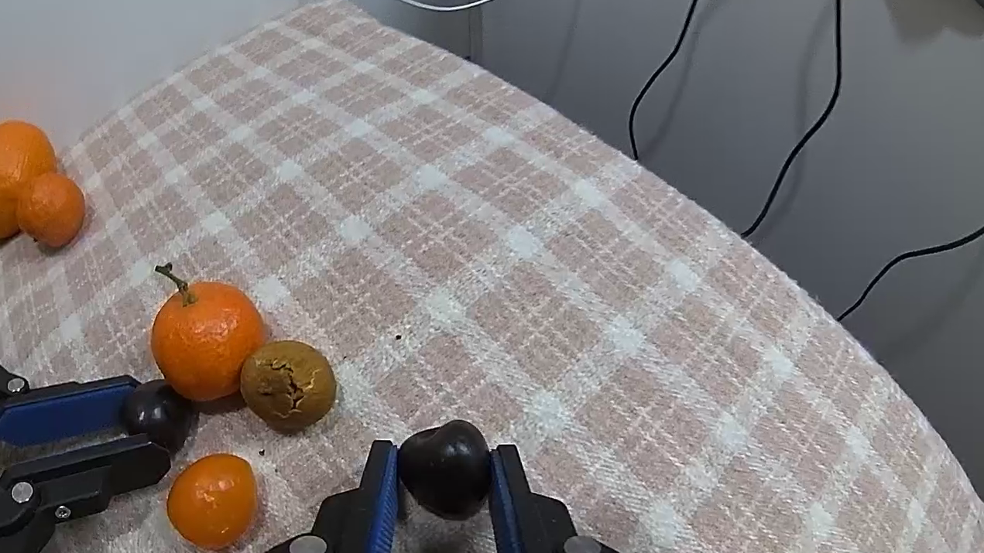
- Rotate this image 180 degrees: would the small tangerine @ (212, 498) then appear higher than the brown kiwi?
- Yes.
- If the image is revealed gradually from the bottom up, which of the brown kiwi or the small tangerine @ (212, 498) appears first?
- The small tangerine.
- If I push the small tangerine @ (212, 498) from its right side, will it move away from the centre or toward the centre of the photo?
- Away from the centre.
